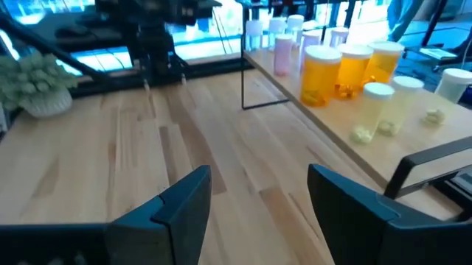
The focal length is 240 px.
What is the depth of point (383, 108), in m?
0.231
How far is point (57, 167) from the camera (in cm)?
43.6
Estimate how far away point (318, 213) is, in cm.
9.3
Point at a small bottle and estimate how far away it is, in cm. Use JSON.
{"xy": [377, 92], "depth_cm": 22.4}
